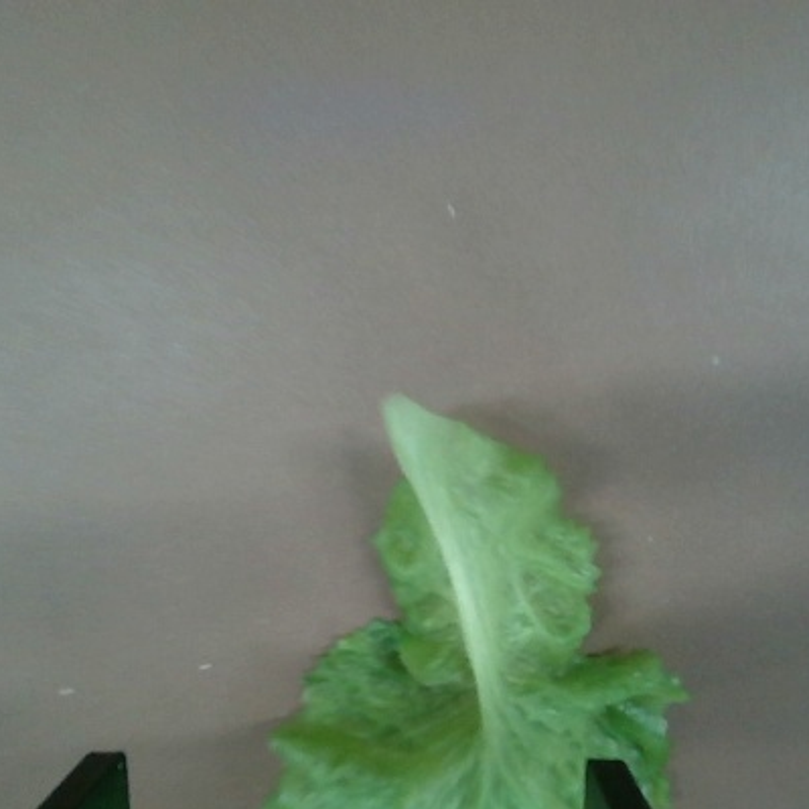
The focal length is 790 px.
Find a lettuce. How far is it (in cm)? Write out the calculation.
Location: (443, 734)
Edge pixels: (327, 653), (663, 767)
Apparent span = √((663 − 327)² + (767 − 653)²) = 355 px
True span ≈ 10.1 cm
Depth = focal length × true span ÷ apparent span = 790 × 10.1 ÷ 355 = 22.5 cm
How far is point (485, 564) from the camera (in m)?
0.189
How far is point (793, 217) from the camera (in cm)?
20.1
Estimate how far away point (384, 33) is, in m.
0.199
